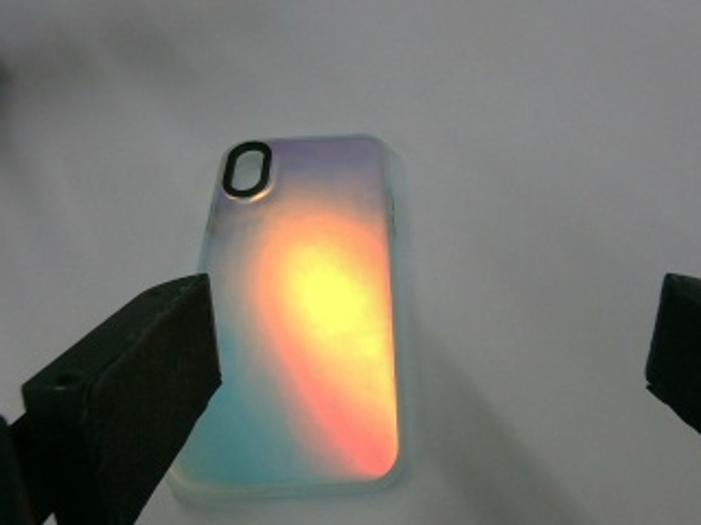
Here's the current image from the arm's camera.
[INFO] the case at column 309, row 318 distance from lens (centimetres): 17
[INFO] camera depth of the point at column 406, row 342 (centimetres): 17
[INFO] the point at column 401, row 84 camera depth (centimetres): 25
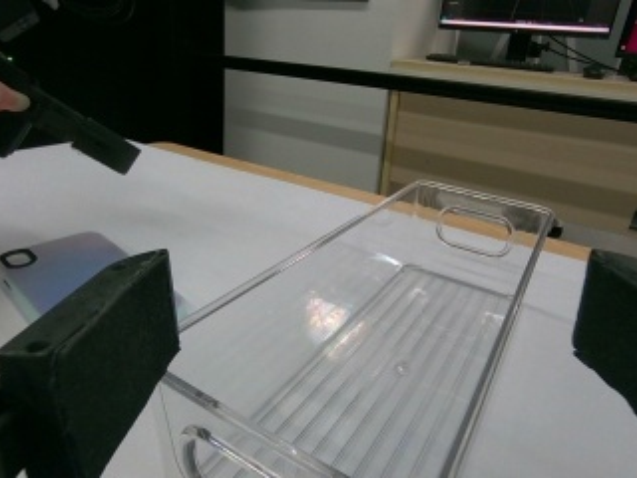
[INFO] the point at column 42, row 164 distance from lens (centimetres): 55
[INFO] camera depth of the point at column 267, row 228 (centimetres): 41
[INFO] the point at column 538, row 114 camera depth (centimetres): 126
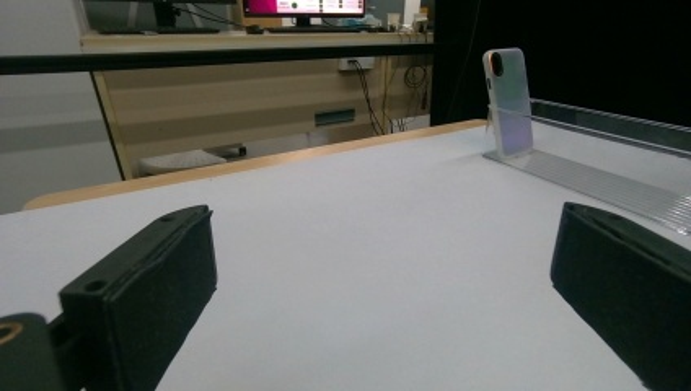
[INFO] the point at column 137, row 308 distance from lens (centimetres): 6
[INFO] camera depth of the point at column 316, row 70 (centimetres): 153
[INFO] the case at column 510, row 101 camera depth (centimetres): 48
